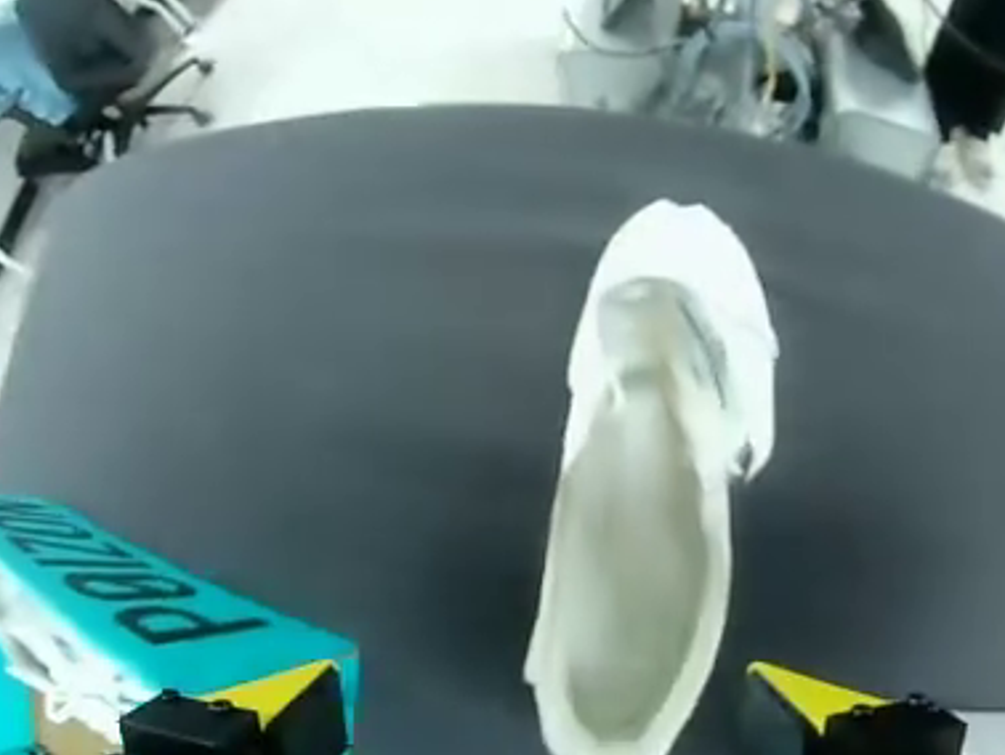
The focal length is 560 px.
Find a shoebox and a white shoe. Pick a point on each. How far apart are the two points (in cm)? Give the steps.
Shoebox: at (94, 636), depth: about 18.5 cm
White shoe: at (655, 477), depth: about 21.1 cm
Gap across the image: about 25.9 cm
Depth gap = 21.1 - 18.5 = 2.6 cm
Straight-line distance = sqrt(gap across the image^2 + depth gap^2) = sqrt(25.9^2 + 2.6^2) = 26.0 cm
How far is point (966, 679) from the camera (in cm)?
25.7
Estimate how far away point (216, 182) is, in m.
0.400
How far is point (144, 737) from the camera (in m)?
0.060
